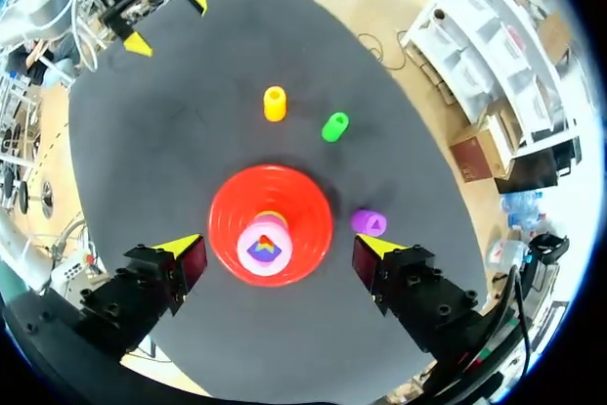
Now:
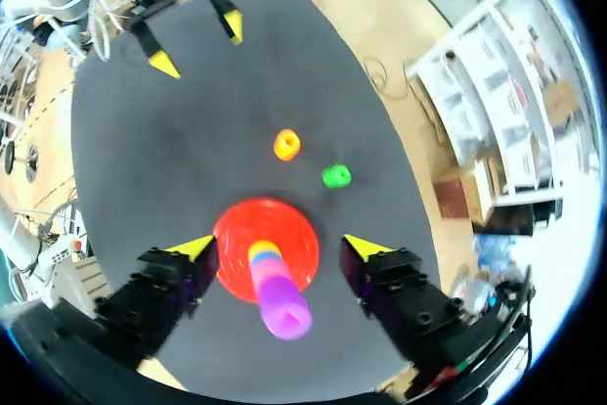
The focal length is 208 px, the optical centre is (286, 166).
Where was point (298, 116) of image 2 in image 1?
[284, 77]
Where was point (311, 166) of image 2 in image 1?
[306, 122]
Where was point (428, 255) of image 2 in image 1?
[459, 209]
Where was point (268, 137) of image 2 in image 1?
[256, 102]
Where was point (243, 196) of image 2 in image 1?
[238, 166]
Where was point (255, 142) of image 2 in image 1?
[243, 109]
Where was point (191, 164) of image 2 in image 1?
[181, 145]
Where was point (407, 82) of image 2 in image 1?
[403, 51]
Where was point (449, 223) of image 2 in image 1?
[473, 185]
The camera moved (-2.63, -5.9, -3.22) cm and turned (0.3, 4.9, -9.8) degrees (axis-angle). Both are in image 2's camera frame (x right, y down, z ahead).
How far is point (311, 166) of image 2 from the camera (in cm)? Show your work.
Same point in image 1: (306, 122)
Lens distortion: small
Corrected for the turn = (306, 122) rotated by (-0.3, -4.9, 9.8) degrees = (295, 126)
Shift in y = 126 - 166 = -40 px
Pixels from centre = 126 - 166 = -40 px
Depth = (focal length * move down - pixels from centre * move ahead) / shift = (208 * (-5.9) - (-40) * (-3.22)) / (-40) = (-1227.2 - 128.8) / (-40) = -1356 / (-40) = 33.9 cm
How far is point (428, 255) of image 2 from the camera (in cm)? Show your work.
Same point in image 1: (459, 209)
Lens distortion: too large to triangulate
Estimated depth ≈ 34.0 cm
